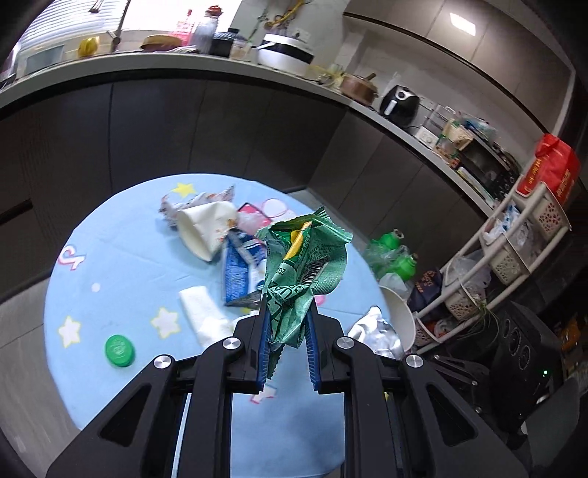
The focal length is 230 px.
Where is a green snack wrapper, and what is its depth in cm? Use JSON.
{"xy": [307, 254], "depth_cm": 12.8}
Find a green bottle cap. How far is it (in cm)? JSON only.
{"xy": [119, 350], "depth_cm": 17.7}
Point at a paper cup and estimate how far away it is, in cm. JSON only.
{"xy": [203, 226], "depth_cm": 29.5}
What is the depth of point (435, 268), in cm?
99.3
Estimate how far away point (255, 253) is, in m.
0.30
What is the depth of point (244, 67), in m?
0.63
